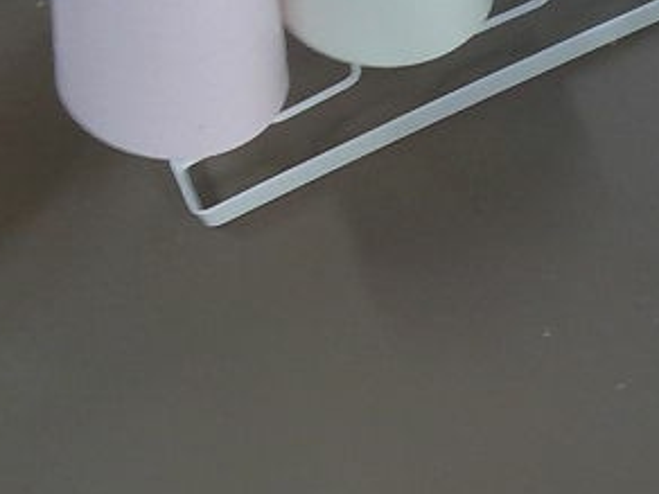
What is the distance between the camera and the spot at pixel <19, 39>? 49.3 centimetres
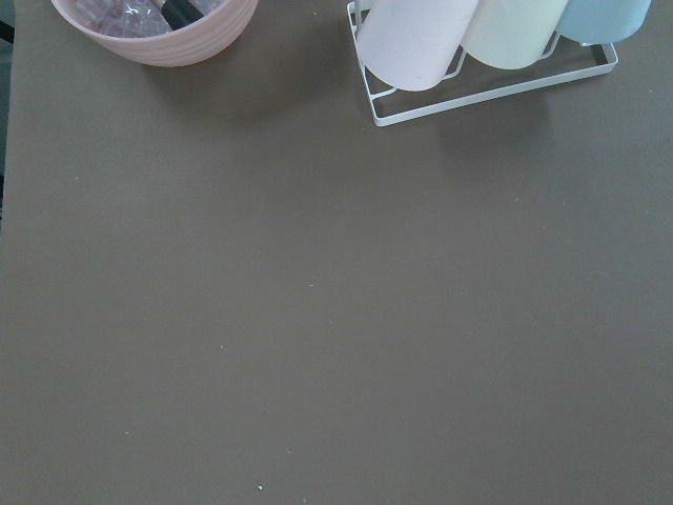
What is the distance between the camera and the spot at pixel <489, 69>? 46.5 centimetres
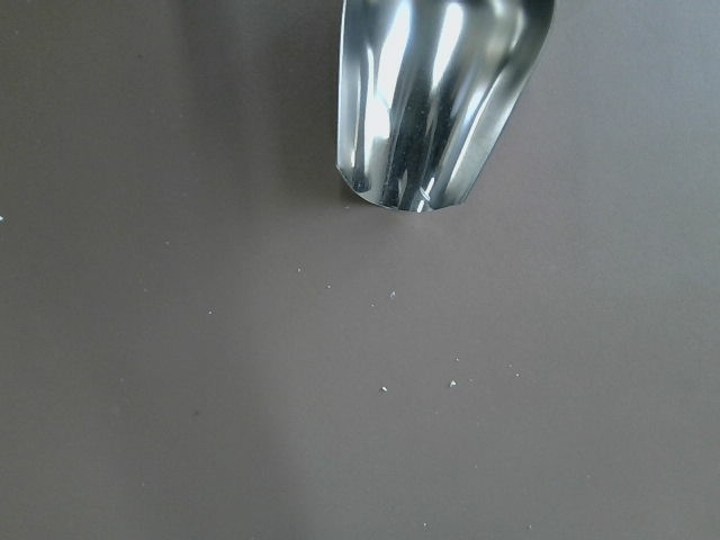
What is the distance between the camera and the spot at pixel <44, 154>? 27.2 centimetres
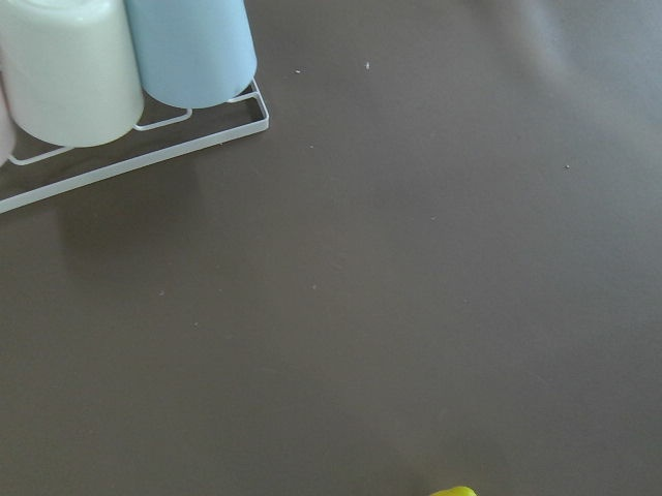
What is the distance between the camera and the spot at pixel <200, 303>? 34.7 centimetres
